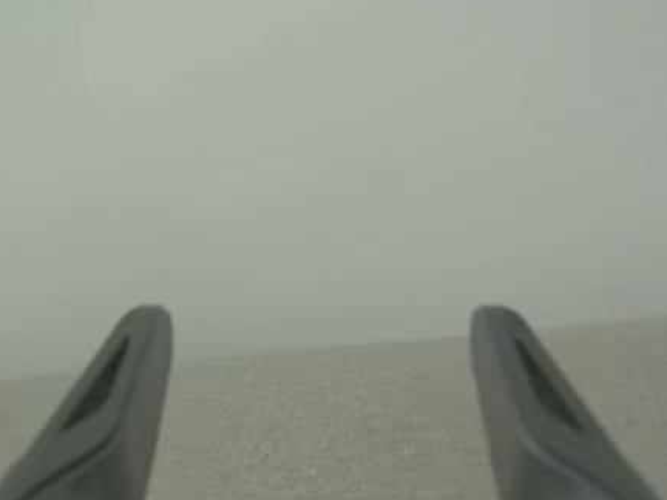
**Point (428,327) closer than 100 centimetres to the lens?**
yes

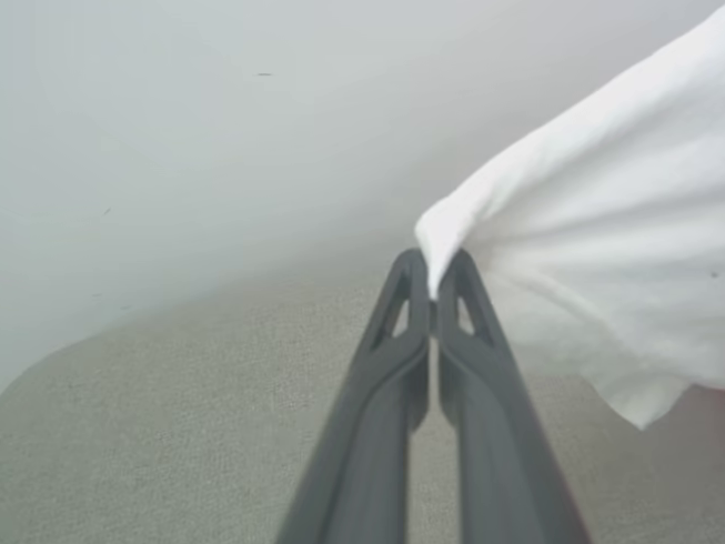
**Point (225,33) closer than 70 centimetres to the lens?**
yes

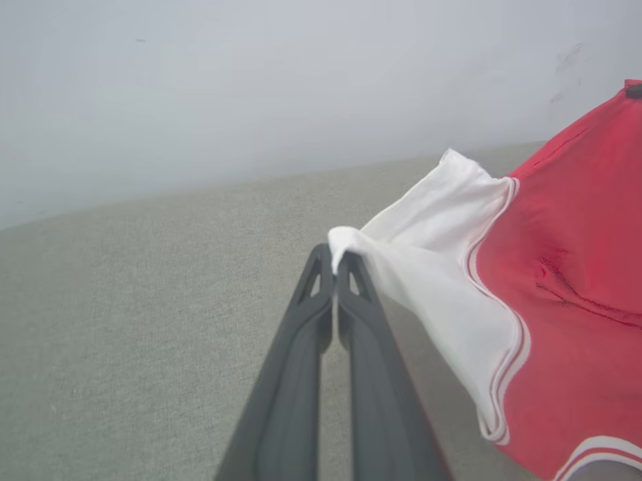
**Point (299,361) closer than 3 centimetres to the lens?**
no

